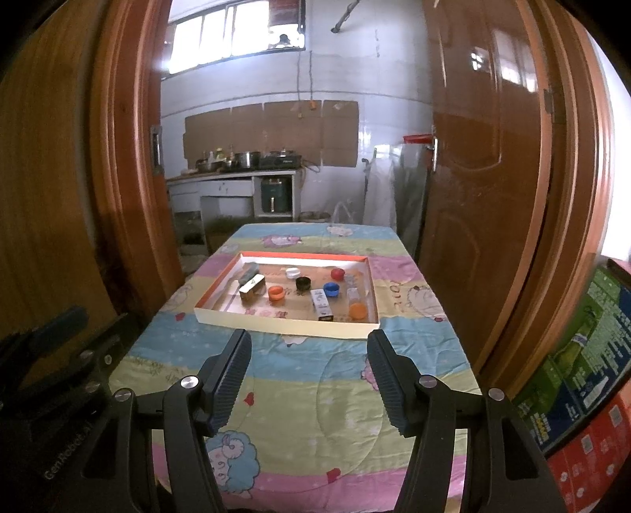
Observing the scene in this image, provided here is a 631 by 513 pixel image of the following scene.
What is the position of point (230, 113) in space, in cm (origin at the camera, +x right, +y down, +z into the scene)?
(-79.7, -155.8, 196.5)

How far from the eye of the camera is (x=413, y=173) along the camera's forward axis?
1.567 metres

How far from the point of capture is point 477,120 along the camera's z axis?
0.563 metres

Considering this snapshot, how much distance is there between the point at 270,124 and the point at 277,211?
913 mm

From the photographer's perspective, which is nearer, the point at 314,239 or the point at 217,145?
the point at 314,239

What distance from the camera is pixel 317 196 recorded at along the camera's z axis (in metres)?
2.288

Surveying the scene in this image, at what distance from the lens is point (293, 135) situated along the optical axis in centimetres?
204.7

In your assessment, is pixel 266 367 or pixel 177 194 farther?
pixel 177 194

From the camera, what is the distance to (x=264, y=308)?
0.425m

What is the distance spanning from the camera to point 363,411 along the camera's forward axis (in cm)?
24.7

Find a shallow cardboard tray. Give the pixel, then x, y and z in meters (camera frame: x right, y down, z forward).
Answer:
(284, 324), at (-0.040, 0.080, 0.357)

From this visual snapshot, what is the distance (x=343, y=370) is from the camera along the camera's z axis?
30.5 cm

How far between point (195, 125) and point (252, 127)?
0.674m

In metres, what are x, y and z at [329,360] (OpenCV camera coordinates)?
(0.026, 0.124, 0.322)

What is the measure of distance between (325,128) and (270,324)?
216.9 centimetres

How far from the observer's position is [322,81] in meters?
1.774

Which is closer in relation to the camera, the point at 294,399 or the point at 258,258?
the point at 294,399

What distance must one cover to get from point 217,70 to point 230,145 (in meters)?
0.905
